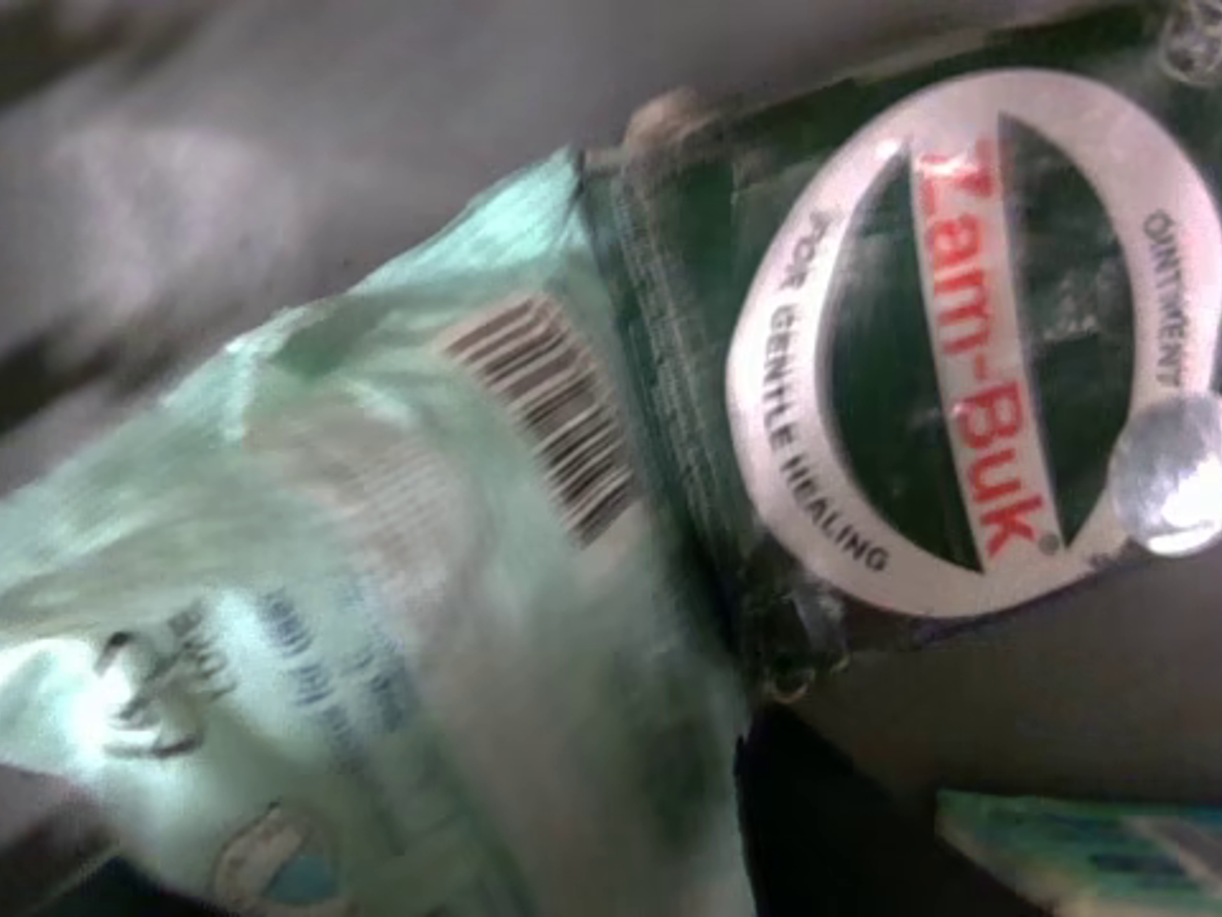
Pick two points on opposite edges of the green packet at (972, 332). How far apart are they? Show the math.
True size ≈ 6.1 cm
Edge pixels: (900, 59), (1043, 598)
Size in pixels = √((1043 − 900)² + (598 − 59)²) = 558 px
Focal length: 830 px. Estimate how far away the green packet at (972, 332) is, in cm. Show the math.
Distance from the camera = focal length × true size ÷ size in pixels = 830 × 6.1 ÷ 558 = 9.1 cm
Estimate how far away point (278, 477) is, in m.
0.069
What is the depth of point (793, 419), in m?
0.084
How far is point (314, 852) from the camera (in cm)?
6.6
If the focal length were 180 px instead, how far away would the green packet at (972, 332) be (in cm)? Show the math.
Distance from the camera = focal length × true size ÷ size in pixels = 180 × 6.1 ÷ 558 = 2.0 cm
